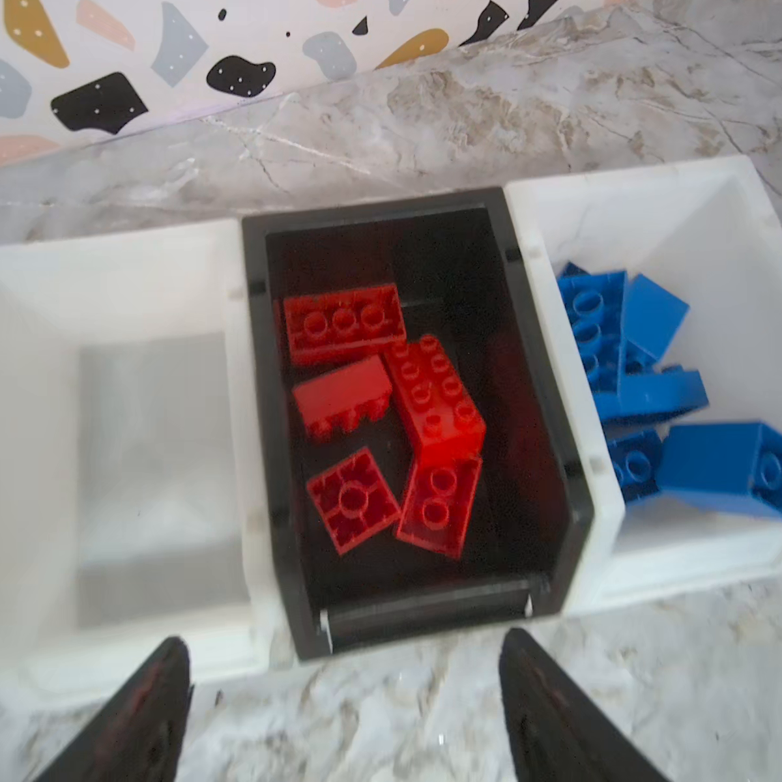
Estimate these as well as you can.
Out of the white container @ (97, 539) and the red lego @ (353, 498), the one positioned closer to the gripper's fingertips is the red lego.
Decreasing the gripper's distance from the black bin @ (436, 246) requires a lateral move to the right.
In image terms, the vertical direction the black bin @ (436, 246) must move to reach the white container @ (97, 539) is down.
